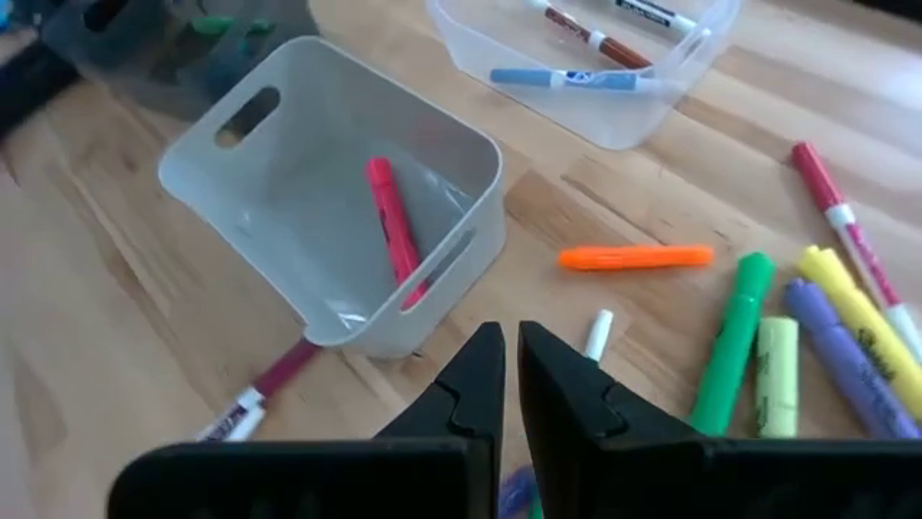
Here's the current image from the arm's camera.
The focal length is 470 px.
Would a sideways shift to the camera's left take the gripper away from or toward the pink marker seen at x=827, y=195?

away from

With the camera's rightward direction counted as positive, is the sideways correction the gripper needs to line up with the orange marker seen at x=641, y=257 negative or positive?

positive

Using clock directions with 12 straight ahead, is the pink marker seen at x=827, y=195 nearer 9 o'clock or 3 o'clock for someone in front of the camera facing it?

9 o'clock

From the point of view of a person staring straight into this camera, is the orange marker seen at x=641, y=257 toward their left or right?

left

